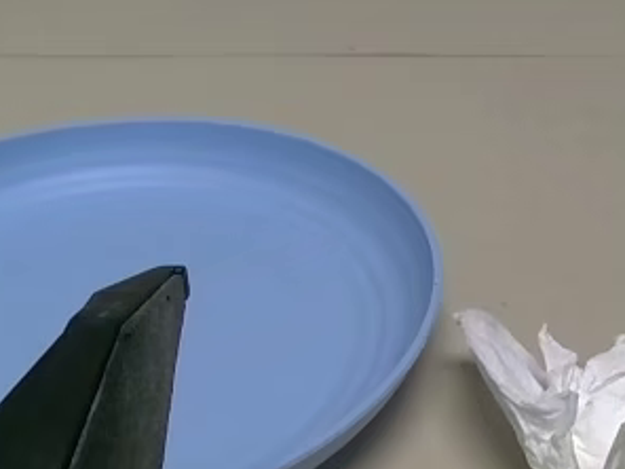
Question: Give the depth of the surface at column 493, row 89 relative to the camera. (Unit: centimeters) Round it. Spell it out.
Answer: Forty-one centimetres

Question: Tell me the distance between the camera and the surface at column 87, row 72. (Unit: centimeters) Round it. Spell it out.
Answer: Forty-five centimetres

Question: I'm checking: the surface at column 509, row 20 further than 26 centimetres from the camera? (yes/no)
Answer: Yes

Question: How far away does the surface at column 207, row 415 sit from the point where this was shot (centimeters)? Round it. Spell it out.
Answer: Twenty-one centimetres

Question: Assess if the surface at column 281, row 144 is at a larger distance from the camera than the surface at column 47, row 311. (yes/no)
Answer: Yes

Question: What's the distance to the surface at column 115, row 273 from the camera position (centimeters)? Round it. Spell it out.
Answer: Twenty-seven centimetres

